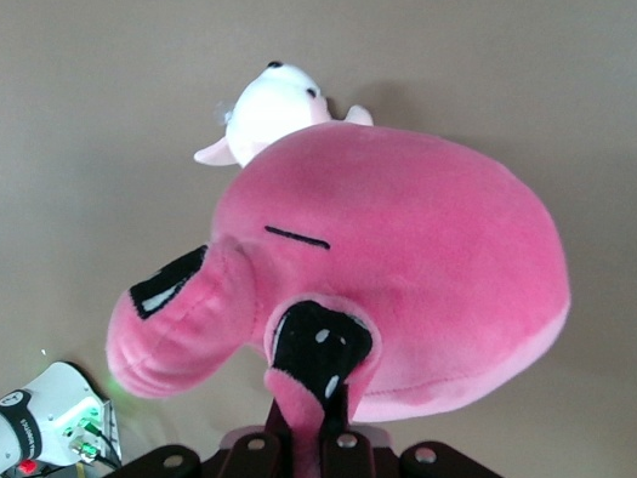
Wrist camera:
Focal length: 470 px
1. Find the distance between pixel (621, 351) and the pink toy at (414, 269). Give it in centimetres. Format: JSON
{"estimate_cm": 46.3}
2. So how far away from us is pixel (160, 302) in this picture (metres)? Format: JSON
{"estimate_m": 0.152}
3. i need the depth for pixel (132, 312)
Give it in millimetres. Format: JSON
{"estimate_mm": 150}
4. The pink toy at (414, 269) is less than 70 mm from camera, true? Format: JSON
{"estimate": false}
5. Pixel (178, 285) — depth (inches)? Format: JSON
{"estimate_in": 6.1}
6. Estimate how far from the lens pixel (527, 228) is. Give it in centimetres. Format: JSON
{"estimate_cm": 17.6}
